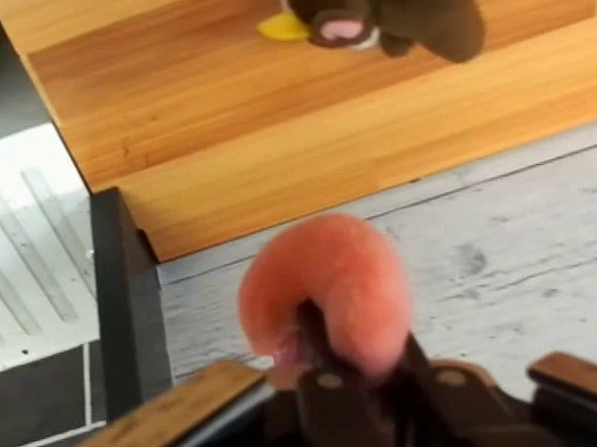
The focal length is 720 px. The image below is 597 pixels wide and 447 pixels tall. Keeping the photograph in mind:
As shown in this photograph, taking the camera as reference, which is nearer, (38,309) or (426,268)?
(426,268)

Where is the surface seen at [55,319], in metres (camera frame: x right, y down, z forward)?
(-0.109, 0.043, 0.315)

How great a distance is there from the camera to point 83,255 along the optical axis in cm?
29.7

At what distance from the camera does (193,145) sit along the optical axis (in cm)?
27.6

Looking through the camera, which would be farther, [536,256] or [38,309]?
[38,309]

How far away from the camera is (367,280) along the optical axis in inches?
5.60

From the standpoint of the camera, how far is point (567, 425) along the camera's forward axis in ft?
0.393

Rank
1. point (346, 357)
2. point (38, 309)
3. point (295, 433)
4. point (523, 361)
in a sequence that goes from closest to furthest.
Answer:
point (295, 433) → point (346, 357) → point (523, 361) → point (38, 309)

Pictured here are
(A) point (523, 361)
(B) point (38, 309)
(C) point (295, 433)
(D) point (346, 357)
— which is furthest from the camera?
(B) point (38, 309)

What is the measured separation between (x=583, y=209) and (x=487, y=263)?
4.3 cm

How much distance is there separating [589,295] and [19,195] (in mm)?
210

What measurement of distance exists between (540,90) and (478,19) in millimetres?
87

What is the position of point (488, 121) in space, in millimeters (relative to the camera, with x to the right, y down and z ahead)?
(75, -41, 301)

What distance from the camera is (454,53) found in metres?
0.226

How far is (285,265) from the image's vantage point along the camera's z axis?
0.158 m

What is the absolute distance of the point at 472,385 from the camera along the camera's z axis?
0.126m

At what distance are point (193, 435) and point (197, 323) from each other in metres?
0.175

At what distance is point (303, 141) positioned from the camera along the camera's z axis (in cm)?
28.7

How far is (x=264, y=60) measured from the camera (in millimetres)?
261

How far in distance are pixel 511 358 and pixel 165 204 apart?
5.64 inches

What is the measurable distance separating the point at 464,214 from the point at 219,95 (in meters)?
0.105

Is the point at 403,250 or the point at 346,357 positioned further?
the point at 403,250

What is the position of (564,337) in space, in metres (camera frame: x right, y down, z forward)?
(0.086, 0.037, 0.241)
